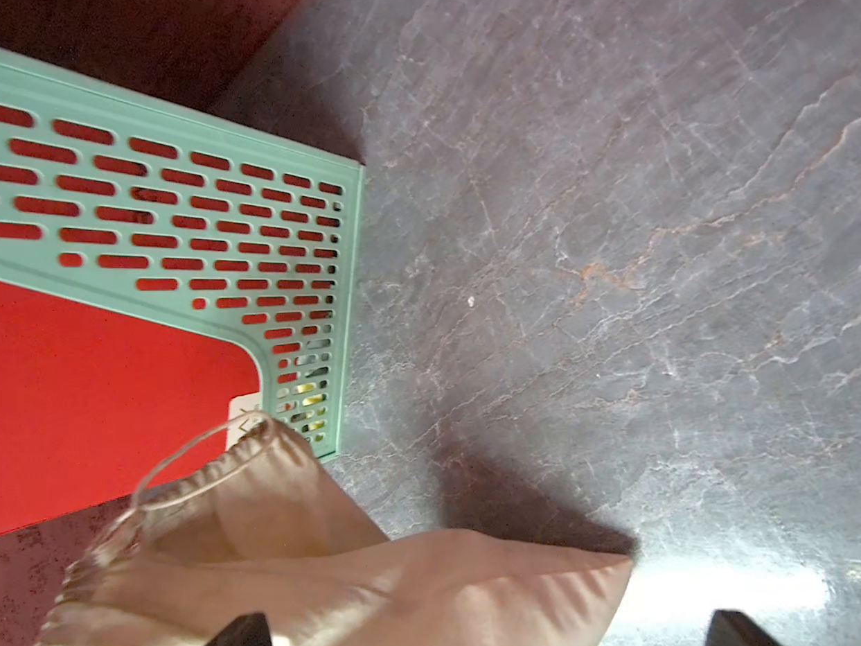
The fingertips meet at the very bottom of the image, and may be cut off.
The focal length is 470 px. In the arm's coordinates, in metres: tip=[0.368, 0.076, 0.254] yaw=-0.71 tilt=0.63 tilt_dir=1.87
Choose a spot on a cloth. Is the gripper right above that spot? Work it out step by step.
Cloth: at (436, 634)
Spot straight below the gripper: (681, 413)
Offset right in the picture: about -0.106 m
Offset up in the picture: about -0.114 m
Picture right, in the arm's axes = (cos(yaw), sin(yaw)) = (cos(-0.71), sin(-0.71)) = (0.758, -0.652)
Picture up, in the arm's axes = (-sin(yaw), cos(yaw)) = (0.652, 0.758)
Move = offset right * picture right + offset up * picture up = -0.106 * (0.758, -0.652) + (-0.114) * (0.652, 0.758) = (-0.155, -0.017) m
New position = tip + move = (0.368, 0.076) + (-0.155, -0.017) = (0.213, 0.059) m
Length of the move = sqrt((-0.155)^2 + (-0.017)^2) = 0.156 m
Lined up (within 0.02 m)? 0.156 >= 0.02, so no
